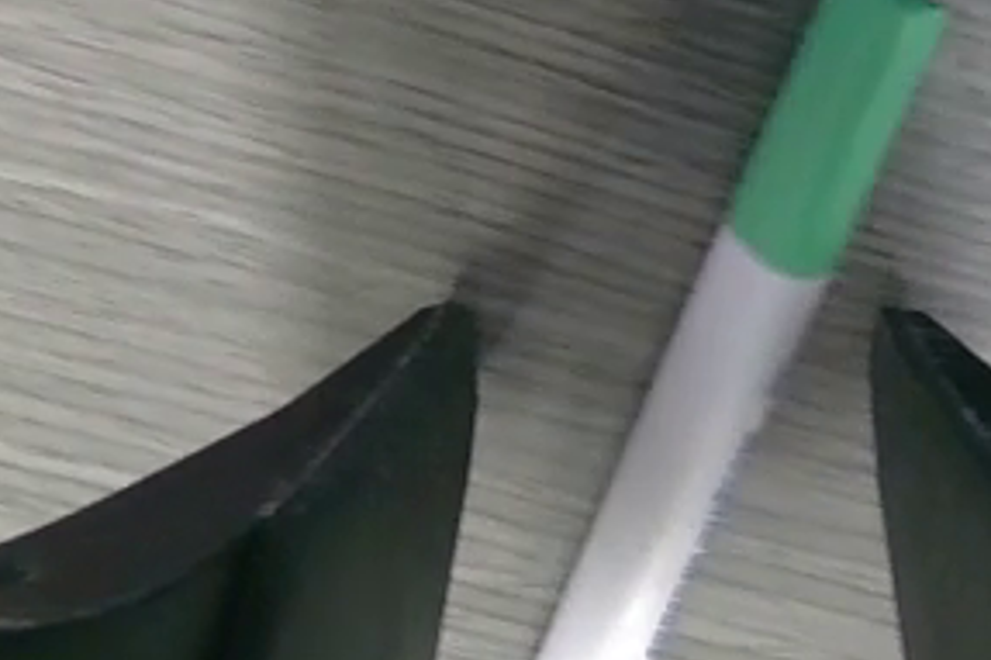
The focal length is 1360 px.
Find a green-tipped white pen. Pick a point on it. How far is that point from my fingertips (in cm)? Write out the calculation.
Where the fingertips would meet: at (659, 345), depth ≈ 14.9 cm
Green-tipped white pen: at (875, 29), depth ≈ 13.3 cm
Forward = object depth - fingertip depth = 13.3 - 14.9 = -1.6 cm
Right of the fingertips ≈ 2.1 cm
Down from the fingertips ≈ -3.3 cm
Distance = sqrt(forward^2 + right^2 + down^2) = sqrt((-1.6)^2 + 2.1^2 + (-3.3)^2) = 4.2 cm
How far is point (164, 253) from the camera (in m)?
0.15
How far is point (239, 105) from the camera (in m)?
0.14
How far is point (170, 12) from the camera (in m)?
0.14
